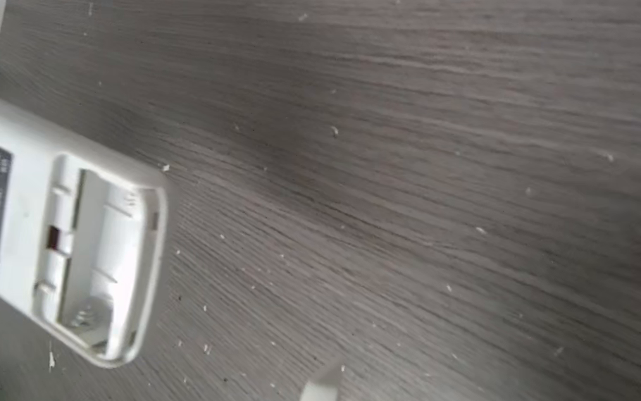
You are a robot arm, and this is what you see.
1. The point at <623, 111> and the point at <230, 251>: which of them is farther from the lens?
the point at <230, 251>
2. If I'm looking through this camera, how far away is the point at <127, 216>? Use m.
I'd estimate 0.125 m.
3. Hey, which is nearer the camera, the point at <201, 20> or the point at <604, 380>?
Closer: the point at <604, 380>
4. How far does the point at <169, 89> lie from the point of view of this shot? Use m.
It's about 0.271 m away.
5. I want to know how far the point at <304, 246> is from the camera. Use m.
Approximately 0.190 m.
